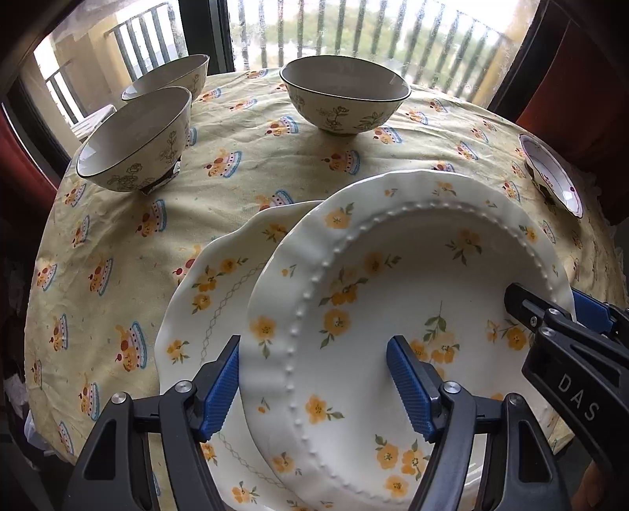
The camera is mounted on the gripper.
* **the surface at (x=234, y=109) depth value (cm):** 24
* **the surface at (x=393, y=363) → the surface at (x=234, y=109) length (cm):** 32
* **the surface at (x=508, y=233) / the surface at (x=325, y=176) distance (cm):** 16
